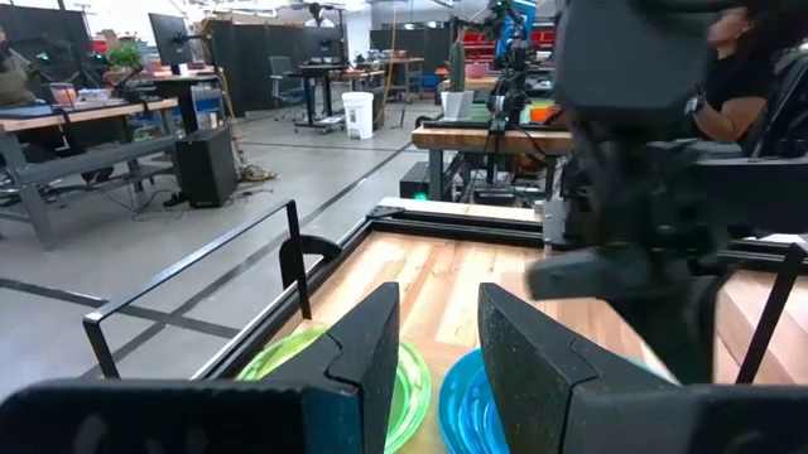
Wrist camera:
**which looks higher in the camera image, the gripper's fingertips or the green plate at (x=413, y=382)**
The gripper's fingertips are higher in the camera image.

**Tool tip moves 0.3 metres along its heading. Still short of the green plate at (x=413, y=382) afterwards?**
No.

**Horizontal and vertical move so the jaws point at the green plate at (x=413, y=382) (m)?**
Shift it 0.005 metres to the left and 0.187 metres down.

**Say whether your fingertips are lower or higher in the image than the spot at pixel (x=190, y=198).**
In the image, the fingertips appear lower than the spot at pixel (x=190, y=198).

